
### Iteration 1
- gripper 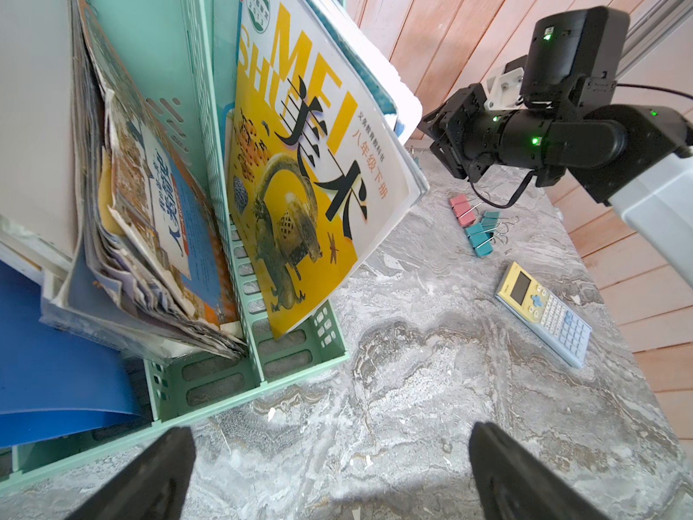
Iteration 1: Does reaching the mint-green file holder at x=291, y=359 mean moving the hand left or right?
left

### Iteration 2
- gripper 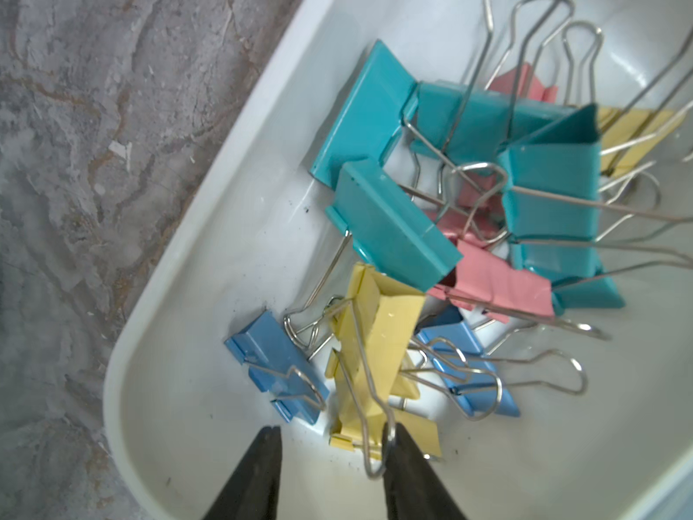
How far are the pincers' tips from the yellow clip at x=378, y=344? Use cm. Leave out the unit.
3.2
